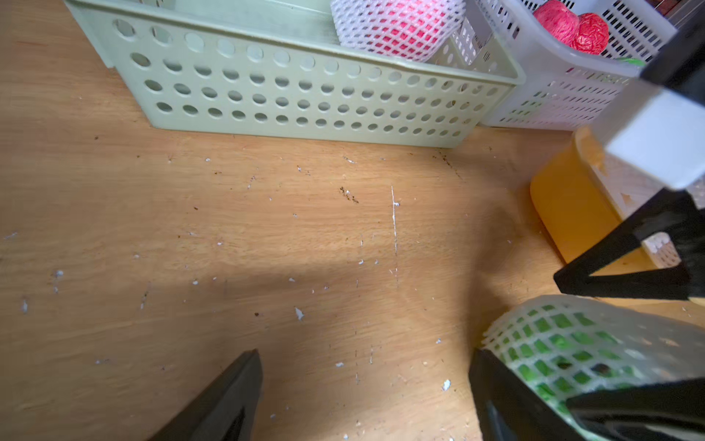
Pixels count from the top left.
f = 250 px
<question>How far must I push the gripper forward so the fingertips line up with the white basket at (224, 66)? Roughly is fine.</question>
<answer>The gripper's remaining advance to be level with the white basket at (224, 66) is 11 centimeters.</answer>
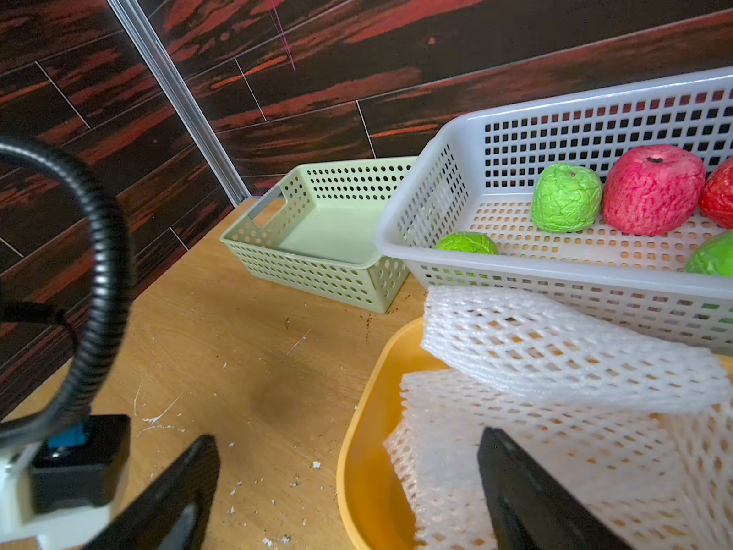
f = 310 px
<question>How far must I push the gripper forward so the fingertips line up with the white basket at (467, 189)? Roughly is fine.</question>
<answer>The gripper's remaining advance to be level with the white basket at (467, 189) is 38 centimeters.</answer>
